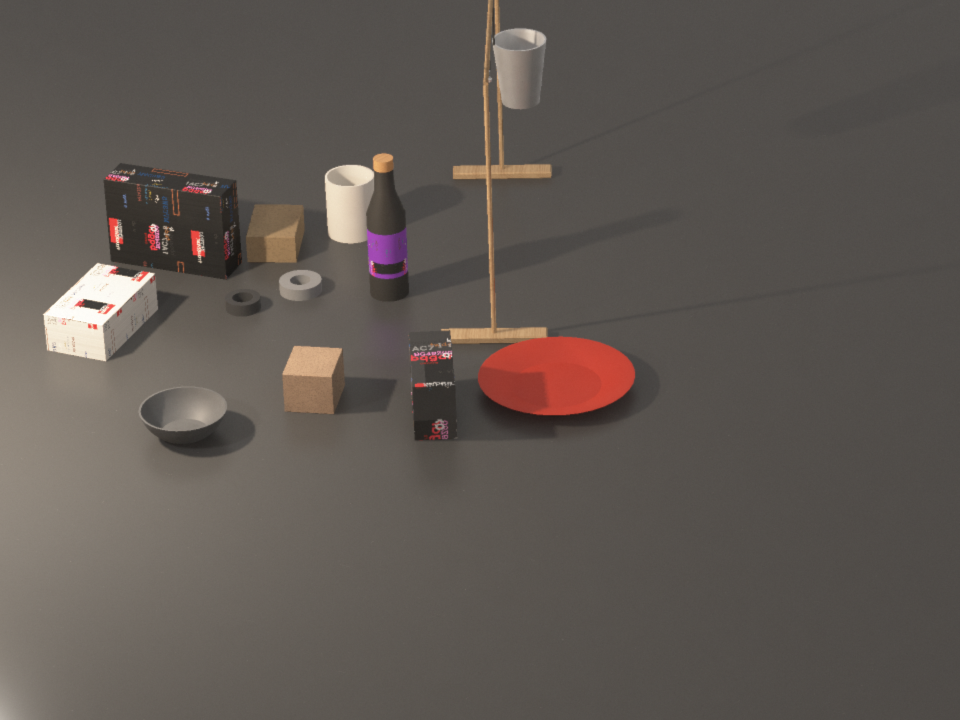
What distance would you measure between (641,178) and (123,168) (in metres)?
0.852

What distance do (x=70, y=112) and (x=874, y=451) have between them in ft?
5.656

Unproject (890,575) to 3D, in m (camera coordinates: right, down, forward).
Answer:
(0.551, 0.289, 4.967)

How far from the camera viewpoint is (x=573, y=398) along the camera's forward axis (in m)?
5.395

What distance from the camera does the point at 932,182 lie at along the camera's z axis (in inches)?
234.90

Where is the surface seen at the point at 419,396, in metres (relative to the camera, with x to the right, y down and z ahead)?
(-0.086, 0.052, 5.276)

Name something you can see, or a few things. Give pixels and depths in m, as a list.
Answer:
- plate (556, 375): 5.454 m

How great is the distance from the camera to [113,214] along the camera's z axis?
18.934 feet

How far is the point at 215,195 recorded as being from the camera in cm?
568.5

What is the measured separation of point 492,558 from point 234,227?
37.30 inches

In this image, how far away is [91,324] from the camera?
18.101ft

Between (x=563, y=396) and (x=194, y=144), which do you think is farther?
(x=194, y=144)

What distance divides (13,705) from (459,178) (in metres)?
1.566

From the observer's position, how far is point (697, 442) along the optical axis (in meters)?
5.284

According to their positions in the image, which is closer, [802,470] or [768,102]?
[802,470]

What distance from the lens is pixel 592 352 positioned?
5.491 m

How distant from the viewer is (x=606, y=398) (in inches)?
211.51

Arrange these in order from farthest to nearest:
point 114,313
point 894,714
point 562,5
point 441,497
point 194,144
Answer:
point 562,5 > point 194,144 > point 114,313 > point 441,497 > point 894,714
